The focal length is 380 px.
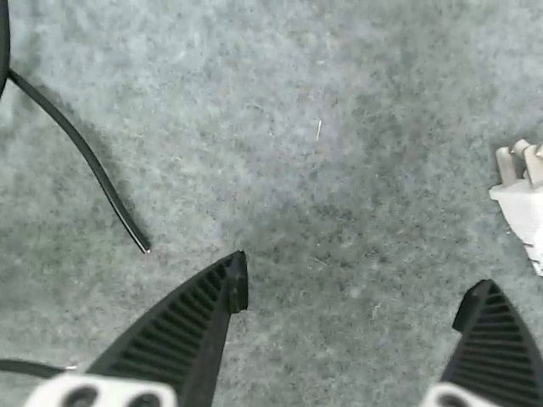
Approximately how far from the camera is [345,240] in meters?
0.150

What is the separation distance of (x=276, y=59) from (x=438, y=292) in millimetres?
112

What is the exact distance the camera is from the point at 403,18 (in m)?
0.155

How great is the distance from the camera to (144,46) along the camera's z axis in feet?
0.473

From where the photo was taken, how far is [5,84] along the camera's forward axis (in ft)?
0.423

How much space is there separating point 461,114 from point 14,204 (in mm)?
174

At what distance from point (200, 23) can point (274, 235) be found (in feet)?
0.282

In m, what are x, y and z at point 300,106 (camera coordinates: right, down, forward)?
(0.008, -0.038, 0.149)

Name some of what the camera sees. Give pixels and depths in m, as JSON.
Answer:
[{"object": "loose two-prong plug", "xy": [522, 191], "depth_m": 0.141}]

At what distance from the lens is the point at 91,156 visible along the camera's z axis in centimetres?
13.6

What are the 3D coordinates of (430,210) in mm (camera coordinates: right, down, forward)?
(61, 3, 154)

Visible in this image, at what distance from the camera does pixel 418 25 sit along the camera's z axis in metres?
0.156

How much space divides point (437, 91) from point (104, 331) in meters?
0.158

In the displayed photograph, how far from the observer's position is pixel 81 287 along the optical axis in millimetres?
139

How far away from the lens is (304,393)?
145 mm
